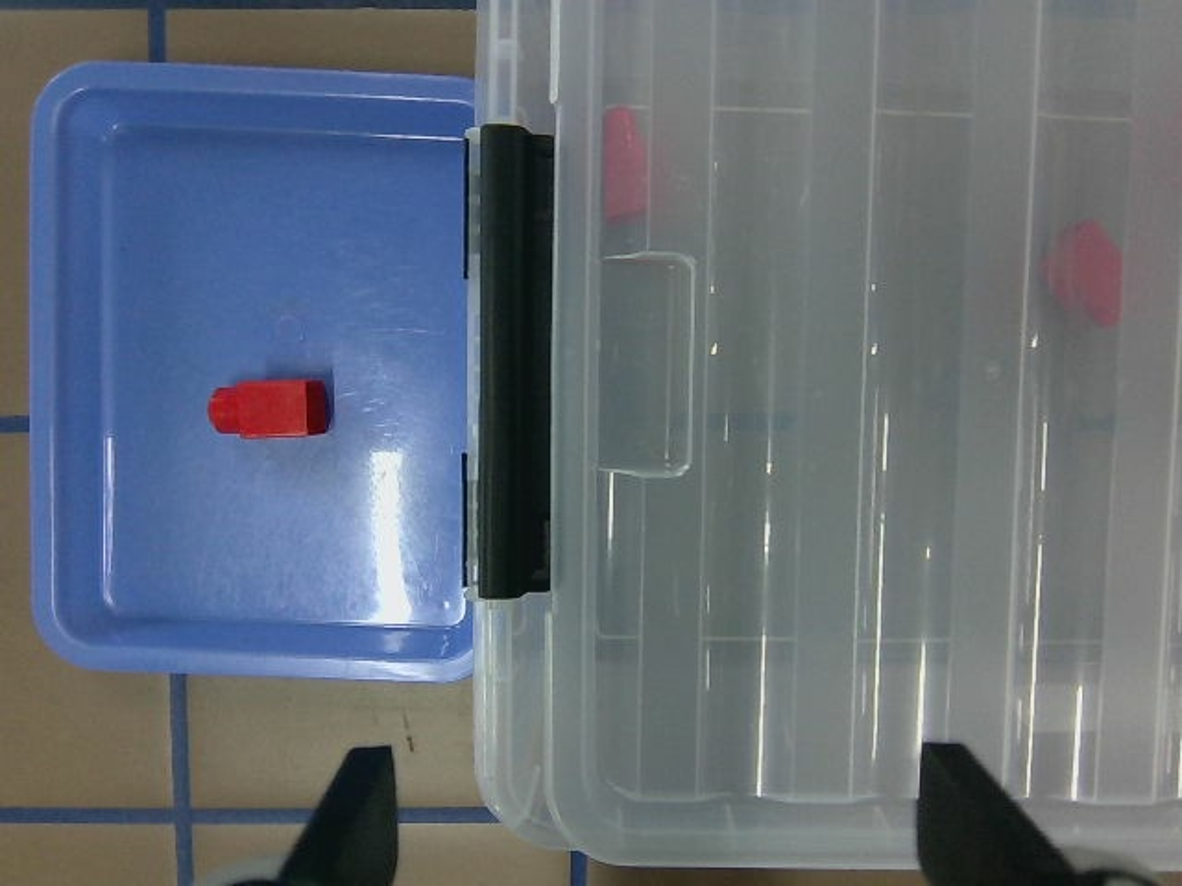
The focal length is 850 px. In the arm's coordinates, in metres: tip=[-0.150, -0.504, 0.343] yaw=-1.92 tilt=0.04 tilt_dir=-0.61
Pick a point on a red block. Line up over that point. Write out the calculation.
Red block: at (289, 407)
Spot straight below the gripper: (611, 503)
Error right in the picture ≈ -0.175 m
Error up in the picture ≈ 0.059 m
Picture right, in the arm's axes = (cos(yaw), sin(yaw)) = (cos(-1.92), sin(-1.92)) = (-0.342, -0.940)
Picture up, in the arm's axes = (-sin(yaw), cos(yaw)) = (0.940, -0.342)
Move = error right × picture right + error up × picture up = -0.175 × (-0.342, -0.940) + 0.059 × (0.940, -0.342) = (0.115, 0.144) m
Target = tip + move = (-0.150, -0.504) + (0.115, 0.144) = (-0.035, -0.360) m
Distance to move = √(0.115² + 0.144²) = 0.184 m
Lined up before the move (within 0.02 m)? 0.184 ≥ 0.02, so no
